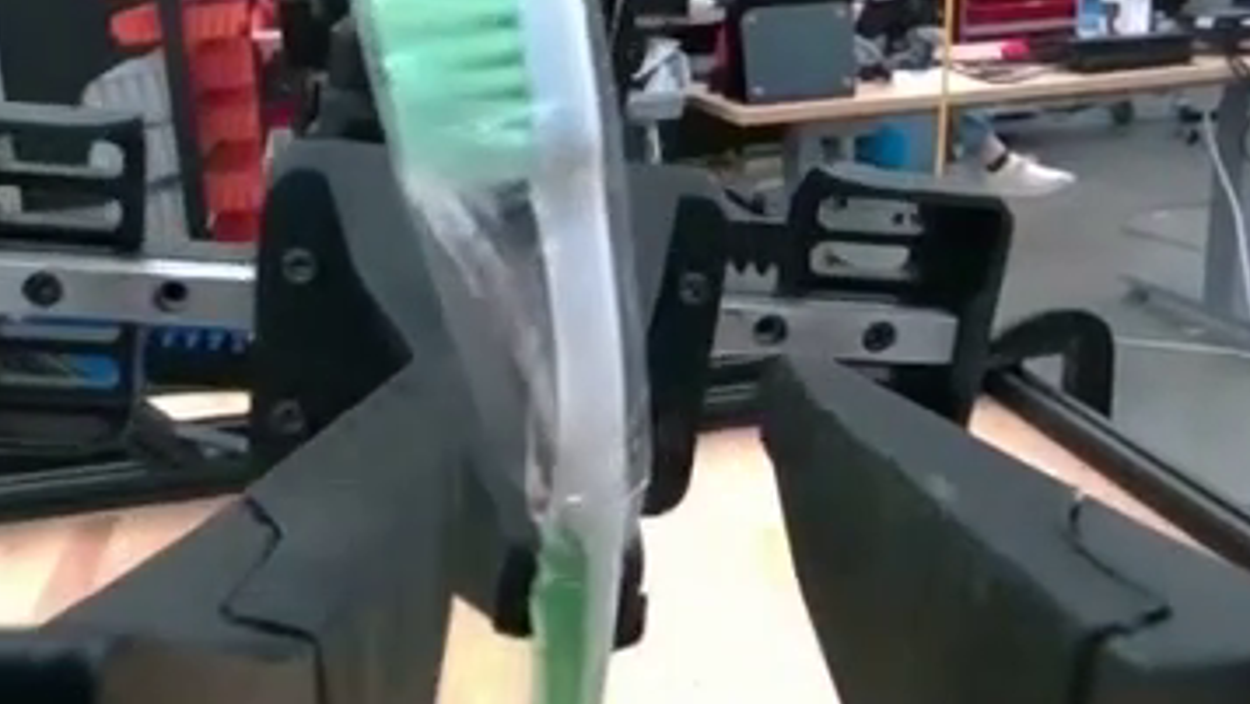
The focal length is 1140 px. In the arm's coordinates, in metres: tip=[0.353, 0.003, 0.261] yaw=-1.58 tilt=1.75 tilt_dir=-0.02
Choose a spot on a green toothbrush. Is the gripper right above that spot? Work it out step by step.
Green toothbrush: pixel (495, 61)
Where the gripper would land: (621, 551)
Error right in the image ~ -0.008 m
Error up in the image ~ -0.013 m, after correcting for the viewing angle (in raw pixels, the point is above the landing spot)
Image right, in the arm's axes = (cos(yaw), sin(yaw)) = (cos(-1.58), sin(-1.58)) = (-0.009, -1.000)
Image up, in the arm's axes = (-sin(yaw), cos(yaw)) = (1.000, -0.009)
Move = error right * image right + error up * image up = -0.008 * (-0.009, -1.000) + (-0.013) * (1.000, -0.009) = (-0.013, 0.008) m
Goal = tip + move = (0.353, 0.003) + (-0.013, 0.008) = (0.340, 0.011) m
Distance to move = sqrt((-0.013)**2 + 0.008**2) = 0.015 m
Lined up (within 0.02 m)? 0.015 < 0.02, so yes
